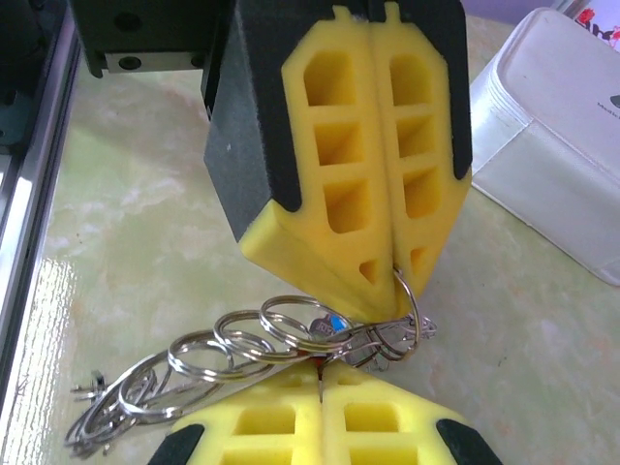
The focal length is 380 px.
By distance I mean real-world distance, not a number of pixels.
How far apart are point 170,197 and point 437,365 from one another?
24.0 centimetres

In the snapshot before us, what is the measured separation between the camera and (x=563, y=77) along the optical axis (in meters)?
0.36

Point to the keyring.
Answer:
(411,291)

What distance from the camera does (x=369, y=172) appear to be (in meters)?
0.08

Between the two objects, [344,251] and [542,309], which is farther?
[542,309]

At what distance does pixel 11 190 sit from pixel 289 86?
0.28 metres

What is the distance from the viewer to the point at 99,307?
236mm

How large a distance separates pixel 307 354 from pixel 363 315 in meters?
0.02

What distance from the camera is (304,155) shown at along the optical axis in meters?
0.07

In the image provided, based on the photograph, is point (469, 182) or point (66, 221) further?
point (66, 221)

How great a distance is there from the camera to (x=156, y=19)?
8.5cm

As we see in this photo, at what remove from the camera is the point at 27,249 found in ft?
0.79

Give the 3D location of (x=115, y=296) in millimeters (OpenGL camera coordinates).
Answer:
(-127, -41, -242)

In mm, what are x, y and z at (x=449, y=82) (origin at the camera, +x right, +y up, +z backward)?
(30, 33, -83)

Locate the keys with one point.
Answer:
[329,327]

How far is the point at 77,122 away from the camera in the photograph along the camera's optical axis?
11.51 inches

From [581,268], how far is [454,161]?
387 mm

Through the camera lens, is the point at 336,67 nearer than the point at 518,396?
Yes

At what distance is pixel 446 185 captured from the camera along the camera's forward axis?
85 mm
